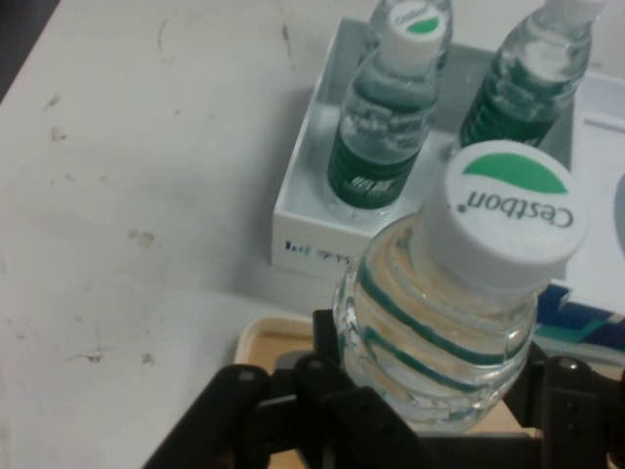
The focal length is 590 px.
I'd like to know how much farther the surface at [263, 31] is than the surface at [46, 300] from where the camera is.
Around 15.3cm deeper.
Does the surface at [24, 370] appear closer to the camera than the surface at [174, 104] in this picture? (yes/no)
yes
From this vantage point, how far off is the surface at [14, 358]?
That's 39.9cm.
Assess if the surface at [112, 443] is at a larger distance from the camera than the surface at [419, 200]. (yes/no)
no
